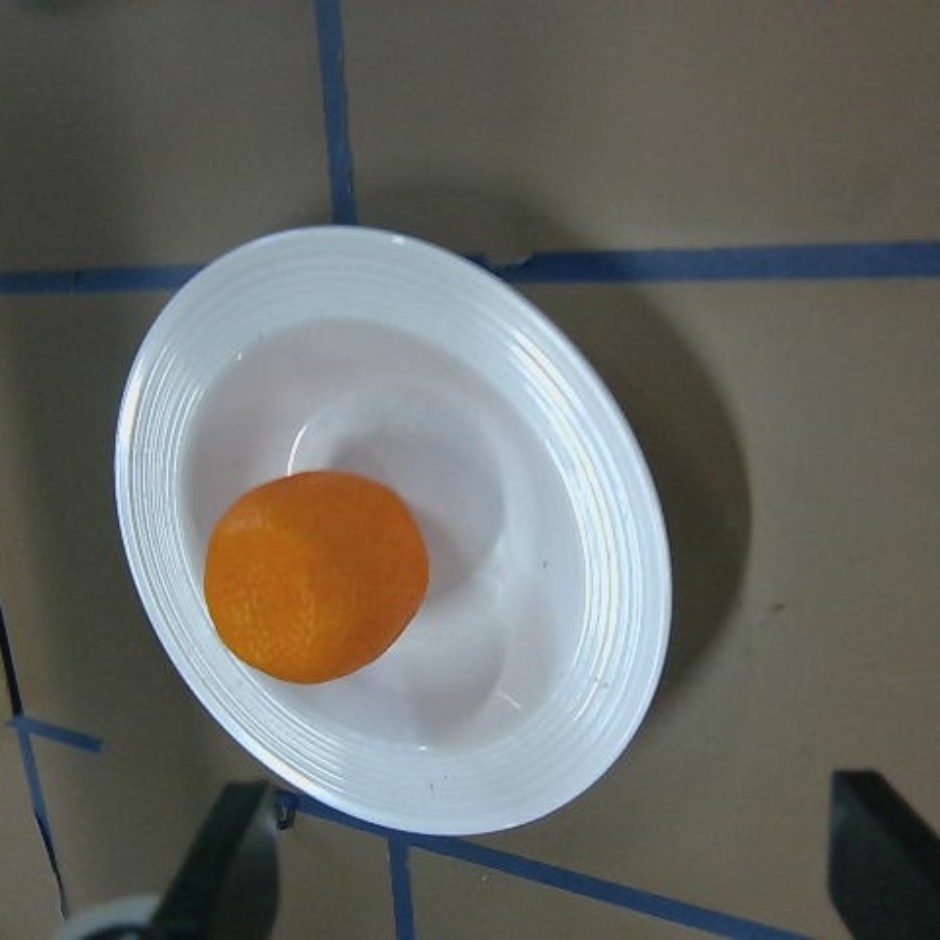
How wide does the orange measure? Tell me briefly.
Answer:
I'd say 7.6 centimeters.
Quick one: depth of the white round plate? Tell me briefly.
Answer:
Depth: 31.2 centimeters.
